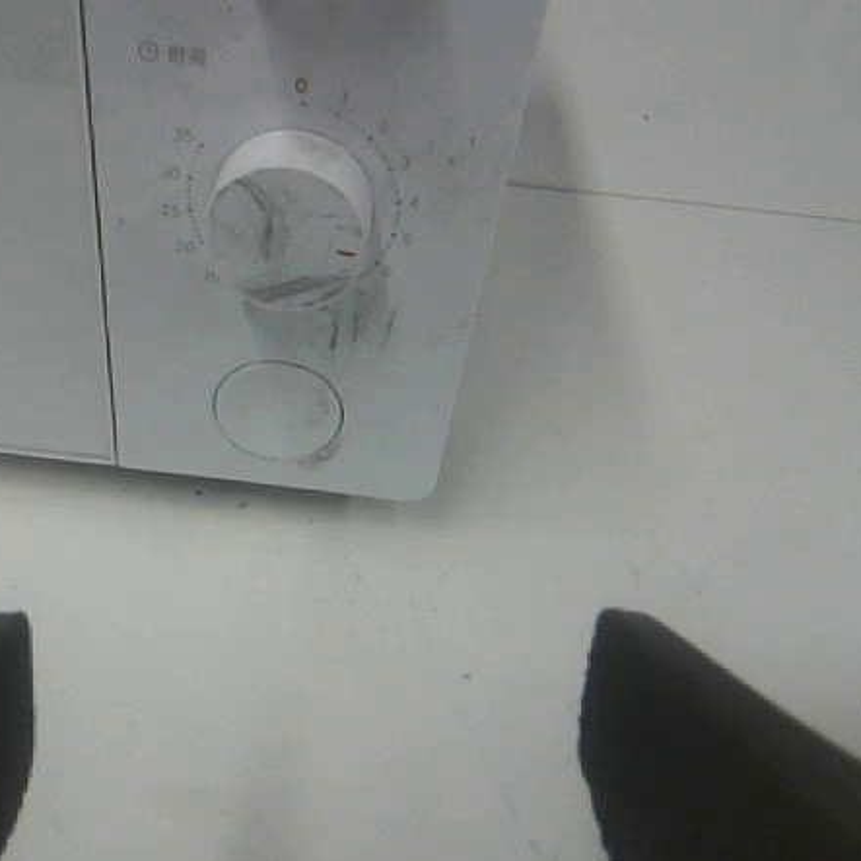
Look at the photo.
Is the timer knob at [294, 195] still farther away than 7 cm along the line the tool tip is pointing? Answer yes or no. Yes.
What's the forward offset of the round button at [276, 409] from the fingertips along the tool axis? That'd be 0.149 m.
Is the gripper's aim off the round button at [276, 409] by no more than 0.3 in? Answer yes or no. No.
